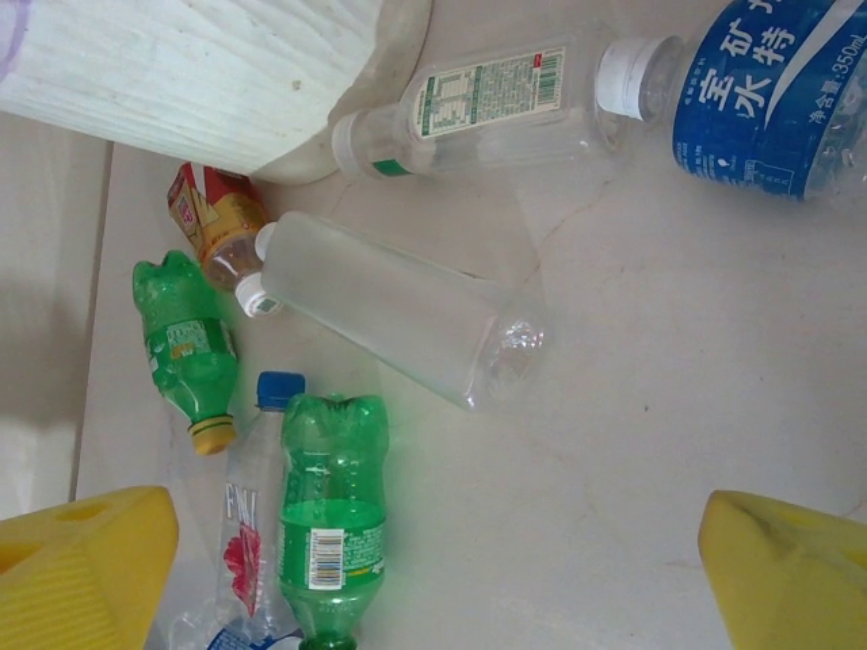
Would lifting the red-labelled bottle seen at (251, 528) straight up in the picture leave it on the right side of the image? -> no
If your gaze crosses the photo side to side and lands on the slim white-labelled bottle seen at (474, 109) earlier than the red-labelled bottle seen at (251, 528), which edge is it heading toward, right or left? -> left
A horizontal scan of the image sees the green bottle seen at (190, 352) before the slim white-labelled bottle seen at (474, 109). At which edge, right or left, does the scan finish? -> right
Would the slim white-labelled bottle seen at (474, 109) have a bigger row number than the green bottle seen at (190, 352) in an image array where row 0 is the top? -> no
